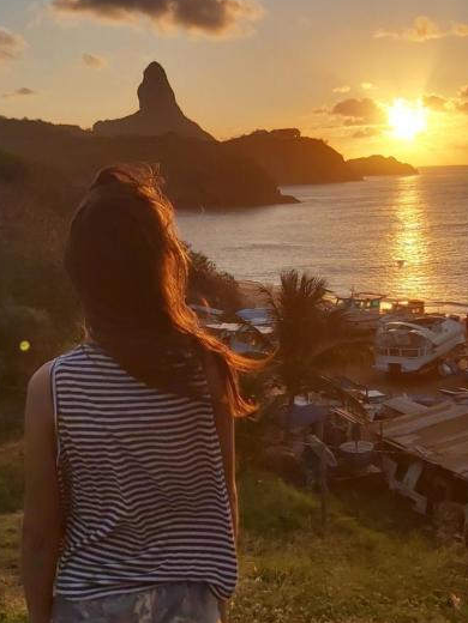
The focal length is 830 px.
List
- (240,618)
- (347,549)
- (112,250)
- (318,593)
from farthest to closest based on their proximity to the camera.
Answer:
(347,549) → (318,593) → (240,618) → (112,250)

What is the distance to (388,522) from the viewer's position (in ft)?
52.7

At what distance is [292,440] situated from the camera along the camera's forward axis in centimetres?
1982

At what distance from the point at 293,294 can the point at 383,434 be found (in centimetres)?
409

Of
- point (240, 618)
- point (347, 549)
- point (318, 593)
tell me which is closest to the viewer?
point (240, 618)

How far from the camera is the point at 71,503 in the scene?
2134mm

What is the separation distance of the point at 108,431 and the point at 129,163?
0.83 meters

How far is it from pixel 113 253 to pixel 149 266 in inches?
3.8

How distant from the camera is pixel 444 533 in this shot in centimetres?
1475

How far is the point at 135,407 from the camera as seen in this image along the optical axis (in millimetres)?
2034

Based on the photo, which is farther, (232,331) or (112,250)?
(232,331)

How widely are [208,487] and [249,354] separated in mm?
23889

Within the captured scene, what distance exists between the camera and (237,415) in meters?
2.31

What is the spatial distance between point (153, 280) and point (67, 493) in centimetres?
58

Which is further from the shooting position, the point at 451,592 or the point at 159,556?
the point at 451,592

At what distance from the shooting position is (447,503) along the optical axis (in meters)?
16.1

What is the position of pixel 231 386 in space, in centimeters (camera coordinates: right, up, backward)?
(-1, -20, -222)

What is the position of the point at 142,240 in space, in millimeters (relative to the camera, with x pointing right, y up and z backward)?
(-231, 180, -2074)

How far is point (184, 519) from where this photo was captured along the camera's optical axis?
213cm

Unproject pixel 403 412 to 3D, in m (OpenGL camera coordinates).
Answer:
(4.62, -2.74, -22.96)

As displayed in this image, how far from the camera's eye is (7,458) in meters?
15.4

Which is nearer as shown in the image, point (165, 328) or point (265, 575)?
point (165, 328)

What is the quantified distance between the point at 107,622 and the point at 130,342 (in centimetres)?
68
